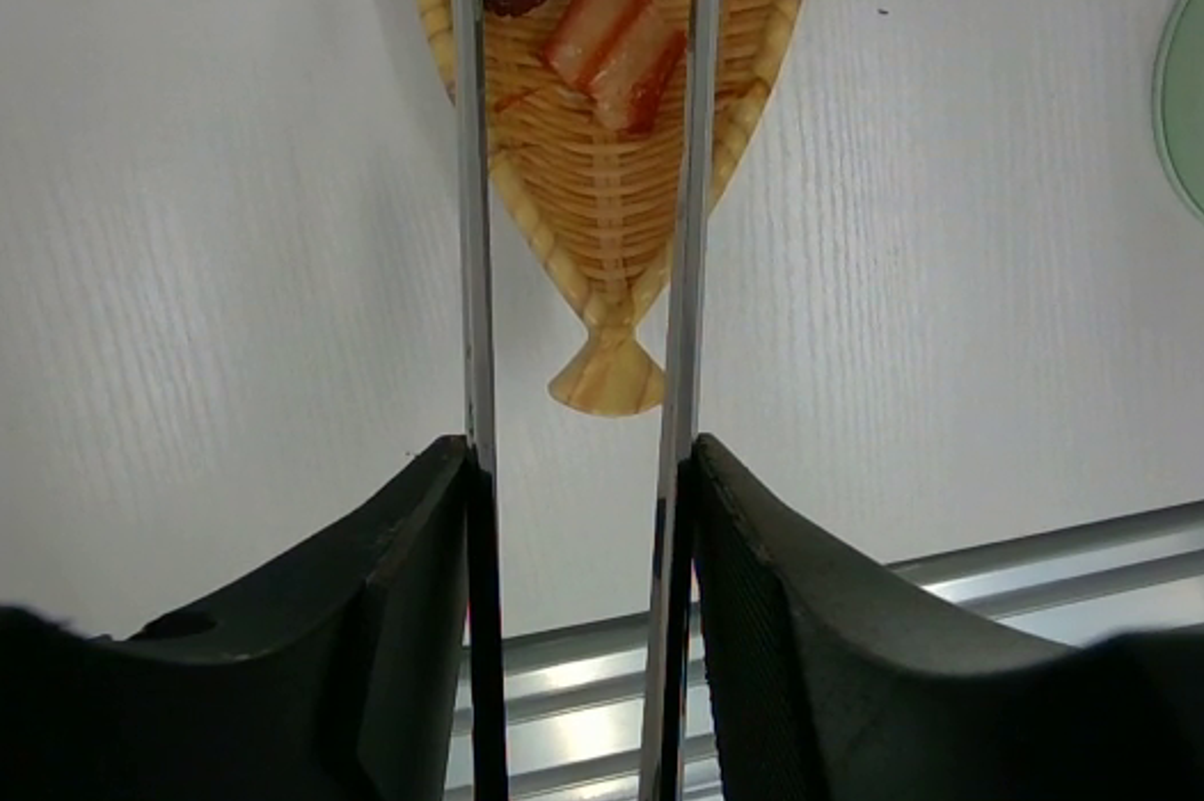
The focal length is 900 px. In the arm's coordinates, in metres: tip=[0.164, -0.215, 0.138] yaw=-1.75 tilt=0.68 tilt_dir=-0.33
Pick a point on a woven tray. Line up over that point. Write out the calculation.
Woven tray: pixel (587, 193)
Where the gripper would land: (531, 323)
Offset right in the picture ≈ 0.014 m
Offset up in the picture ≈ 0.040 m
Picture right, in the arm's axes = (cos(yaw), sin(yaw)) = (cos(-1.75), sin(-1.75)) = (-0.178, -0.984)
Picture up, in the arm's axes = (-sin(yaw), cos(yaw)) = (0.984, -0.178)
Move = offset right · picture right + offset up · picture up = 0.014 · (-0.178, -0.984) + 0.040 · (0.984, -0.178) = (0.037, -0.021) m
Goal = tip + move = (0.164, -0.215) + (0.037, -0.021) = (0.201, -0.236) m
Distance to move = √(0.037² + (-0.021)²) = 0.043 m
Lined up before the move (within 0.02 m)? 0.043 ≥ 0.02, so no
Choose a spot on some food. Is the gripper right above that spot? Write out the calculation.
Food: pixel (612, 49)
Where the gripper would land: (531, 323)
Offset right in the picture ≈ 0.021 m
Offset up in the picture ≈ 0.078 m
Picture right, in the arm's axes = (cos(yaw), sin(yaw)) = (cos(-1.75), sin(-1.75)) = (-0.178, -0.984)
Picture up, in the arm's axes = (-sin(yaw), cos(yaw)) = (0.984, -0.178)
Move = offset right · picture right + offset up · picture up = 0.021 · (-0.178, -0.984) + 0.078 · (0.984, -0.178) = (0.073, -0.035) m
Goal = tip + move = (0.164, -0.215) + (0.073, -0.035) = (0.237, -0.250) m
Distance to move = √(0.073² + (-0.035)²) = 0.081 m
Lined up (within 0.02 m)? 0.081 ≥ 0.02, so no
